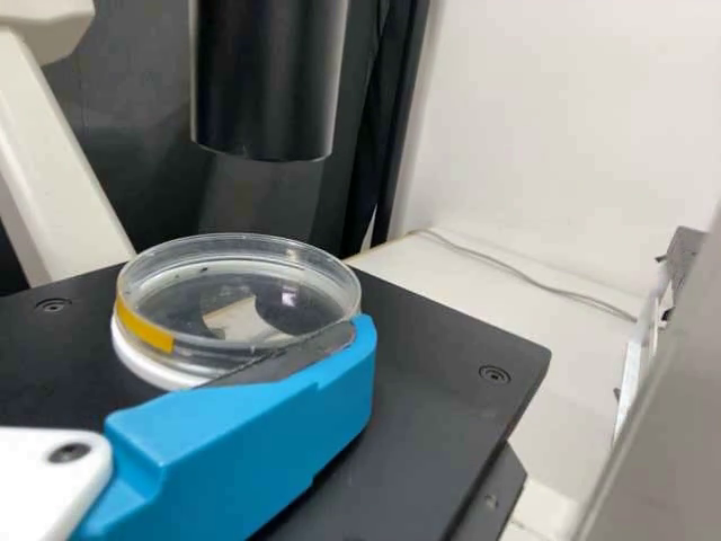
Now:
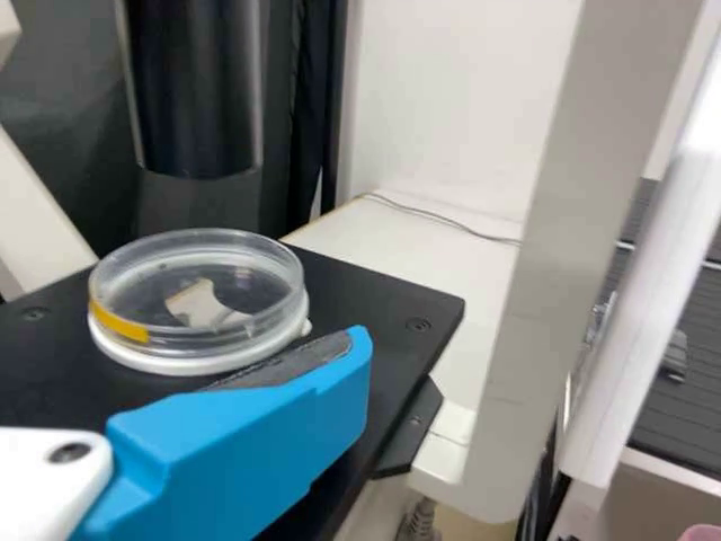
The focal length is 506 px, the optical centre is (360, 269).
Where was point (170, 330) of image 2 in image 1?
[200, 342]
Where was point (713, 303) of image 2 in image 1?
out of view
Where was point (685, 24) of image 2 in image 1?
out of view
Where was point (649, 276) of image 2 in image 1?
out of view
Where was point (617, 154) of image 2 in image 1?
out of view
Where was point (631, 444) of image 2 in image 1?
out of view
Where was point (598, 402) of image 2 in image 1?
out of view
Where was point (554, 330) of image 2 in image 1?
out of view
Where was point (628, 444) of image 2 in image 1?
out of view
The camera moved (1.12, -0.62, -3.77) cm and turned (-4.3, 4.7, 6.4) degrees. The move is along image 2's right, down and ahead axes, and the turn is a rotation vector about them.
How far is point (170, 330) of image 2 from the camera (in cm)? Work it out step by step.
Same point in image 1: (200, 342)
Lens distortion: small
Without the rotation = (200, 342) rotated by (4.3, -4.7, -6.4) degrees = (162, 325)
Parallax in x = 162 - 170 = -8 px, too small to triangulate
Depth ≈ 19.7 cm
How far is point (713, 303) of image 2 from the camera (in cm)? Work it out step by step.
Same point in image 1: out of view, so can't triangulate
Depth ≈ 35.4 cm
